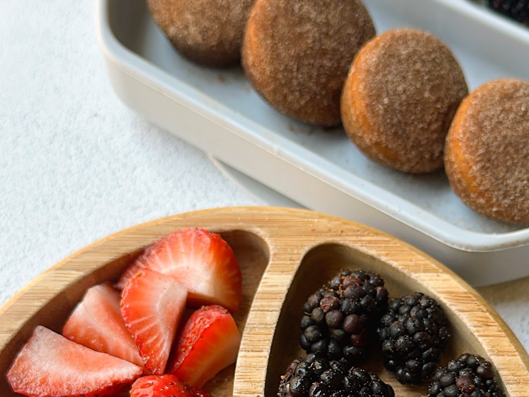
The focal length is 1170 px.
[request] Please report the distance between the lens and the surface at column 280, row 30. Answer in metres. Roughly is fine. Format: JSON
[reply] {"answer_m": 0.32}
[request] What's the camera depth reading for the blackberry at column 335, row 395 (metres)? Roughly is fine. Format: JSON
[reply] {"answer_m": 0.27}
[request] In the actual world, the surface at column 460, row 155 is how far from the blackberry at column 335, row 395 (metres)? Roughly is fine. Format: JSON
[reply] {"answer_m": 0.08}
